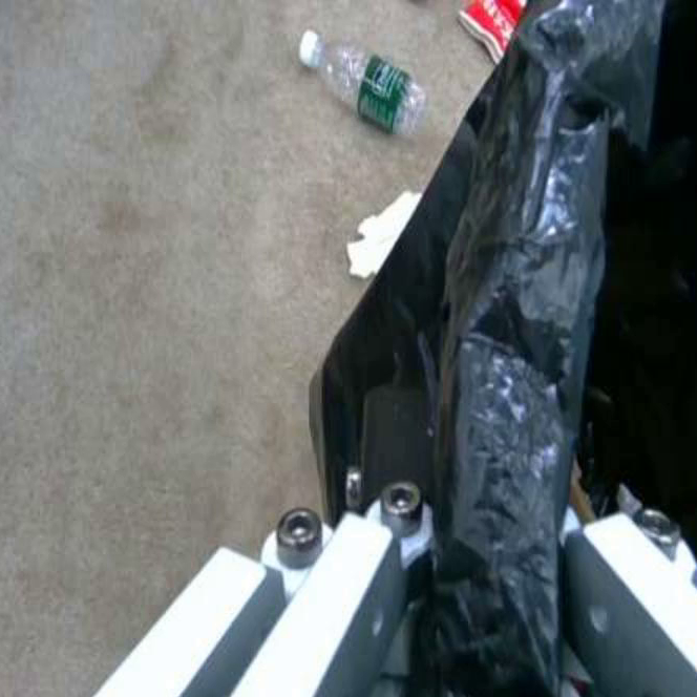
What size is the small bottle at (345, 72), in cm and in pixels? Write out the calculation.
Physical size ≈ 17.4 cm
Edges: (299, 47), (421, 115)
Size in the image = √((421 - 299)² + (115 - 47)²) = 140 px
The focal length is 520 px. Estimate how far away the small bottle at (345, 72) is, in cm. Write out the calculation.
Depth = focal length · physical size / size in the image = 520 · 17.4 / 140 = 64.6 cm
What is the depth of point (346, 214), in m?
0.644
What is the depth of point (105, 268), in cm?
53.5
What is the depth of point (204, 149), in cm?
61.4
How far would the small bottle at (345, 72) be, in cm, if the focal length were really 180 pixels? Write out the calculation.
Depth = focal length · physical size / size in the image = 180 · 17.4 / 140 = 22.4 cm
